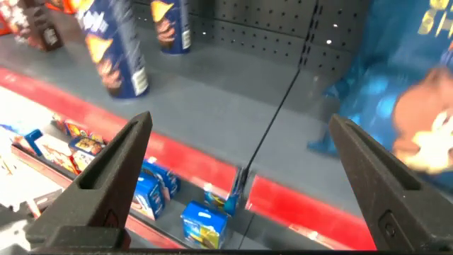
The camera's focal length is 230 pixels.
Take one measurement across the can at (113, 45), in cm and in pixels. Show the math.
Physical size ≈ 6.6 cm
Edges: (89, 52), (138, 40)
Size in the image = √((138 − 89)² + (52 − 40)²) = 50 px
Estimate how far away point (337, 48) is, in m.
0.428
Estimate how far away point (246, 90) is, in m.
0.405
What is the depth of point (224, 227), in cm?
53.9
